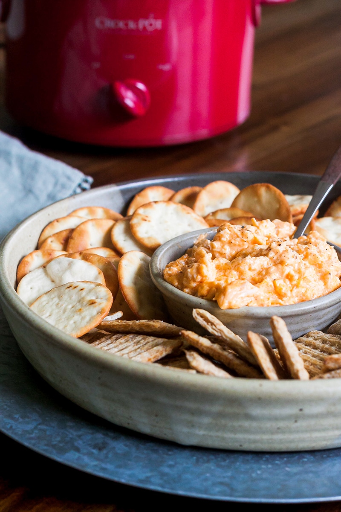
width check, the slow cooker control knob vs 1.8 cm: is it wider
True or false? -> true
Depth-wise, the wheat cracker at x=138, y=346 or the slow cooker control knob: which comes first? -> wheat cracker
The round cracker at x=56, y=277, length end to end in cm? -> 5.3
